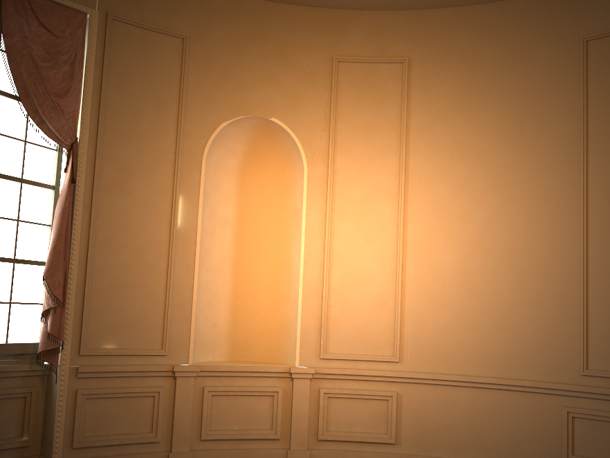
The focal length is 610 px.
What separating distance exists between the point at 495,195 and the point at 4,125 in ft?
13.1

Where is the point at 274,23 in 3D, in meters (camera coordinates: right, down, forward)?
(-0.28, -1.92, 5.84)

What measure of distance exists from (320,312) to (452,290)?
3.93 feet

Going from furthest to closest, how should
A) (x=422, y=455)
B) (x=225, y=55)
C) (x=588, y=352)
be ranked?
(x=225, y=55) → (x=422, y=455) → (x=588, y=352)

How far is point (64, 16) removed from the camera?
5053 mm

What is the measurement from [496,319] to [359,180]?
1.75 m

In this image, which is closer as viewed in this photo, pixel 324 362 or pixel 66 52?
pixel 66 52

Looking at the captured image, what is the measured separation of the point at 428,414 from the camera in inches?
208

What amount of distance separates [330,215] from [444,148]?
1.21 metres

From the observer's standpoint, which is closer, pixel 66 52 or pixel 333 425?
pixel 66 52

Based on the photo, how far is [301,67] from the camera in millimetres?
5819

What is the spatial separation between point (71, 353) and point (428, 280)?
3.03m

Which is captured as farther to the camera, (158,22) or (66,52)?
(158,22)

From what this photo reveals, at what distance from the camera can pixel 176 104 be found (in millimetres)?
5471

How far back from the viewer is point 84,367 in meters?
4.85

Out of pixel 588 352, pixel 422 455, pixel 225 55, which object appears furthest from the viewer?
pixel 225 55

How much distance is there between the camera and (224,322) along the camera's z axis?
582cm

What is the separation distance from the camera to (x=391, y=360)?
17.7 ft

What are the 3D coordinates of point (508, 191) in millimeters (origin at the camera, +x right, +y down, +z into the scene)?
(1780, -324, 5293)

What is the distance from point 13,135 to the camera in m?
4.83

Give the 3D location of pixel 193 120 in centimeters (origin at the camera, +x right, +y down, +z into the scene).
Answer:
(-98, -96, 552)

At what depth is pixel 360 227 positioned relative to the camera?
18.4ft

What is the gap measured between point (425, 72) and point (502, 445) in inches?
133
